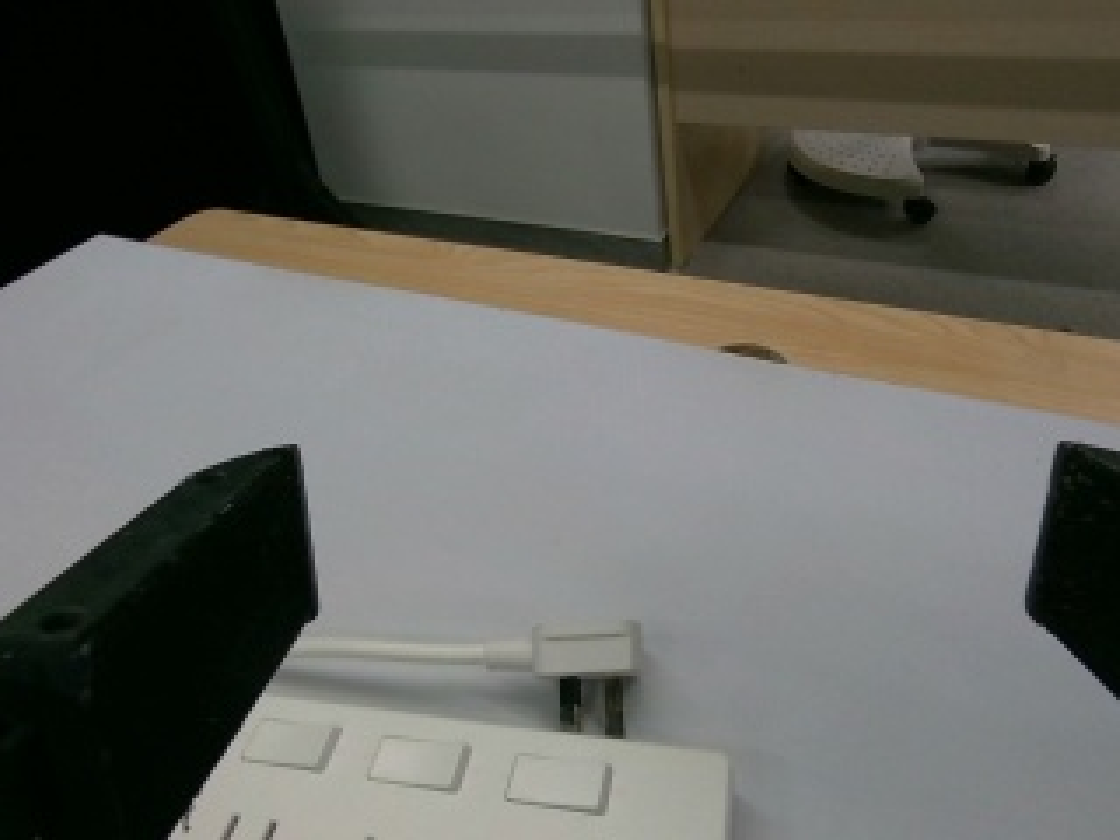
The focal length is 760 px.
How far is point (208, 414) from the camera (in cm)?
41.7
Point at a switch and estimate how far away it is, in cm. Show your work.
Position in the image: (558, 782)
Edge pixels: (514, 775), (607, 788)
Apparent size = √((607 − 514)² + (788 − 775)²) = 94 px
Actual size ≈ 2.8 cm
Distance = focal length × actual size ÷ apparent size = 760 × 2.8 ÷ 94 = 22.6 cm
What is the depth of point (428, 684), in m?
0.28
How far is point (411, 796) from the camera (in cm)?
22.2
